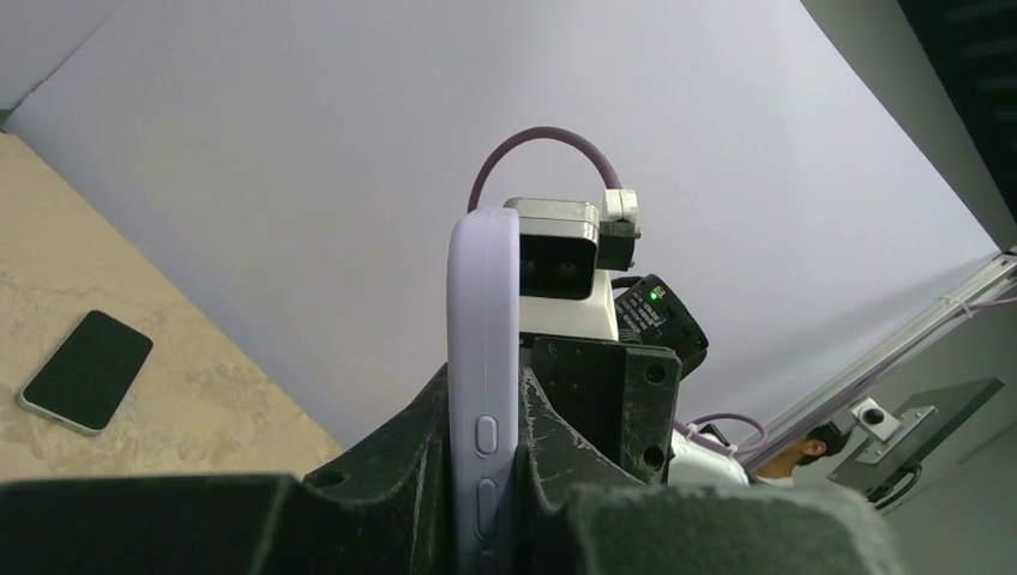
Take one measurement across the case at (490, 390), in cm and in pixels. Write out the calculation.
Physical size: about 1.2 cm
Endpoints: (449, 390), (517, 390)
Apparent size = 517 - 449 = 68 px
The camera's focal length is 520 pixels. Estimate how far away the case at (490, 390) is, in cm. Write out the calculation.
Depth = focal length * physical size / apparent size = 520 * 1.2 / 68 = 9.2 cm
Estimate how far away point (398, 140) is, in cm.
69.8
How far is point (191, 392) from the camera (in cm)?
59.3
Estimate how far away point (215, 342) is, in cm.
68.7
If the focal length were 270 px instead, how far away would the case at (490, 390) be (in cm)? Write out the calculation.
Depth = focal length * physical size / apparent size = 270 * 1.2 / 68 = 4.8 cm
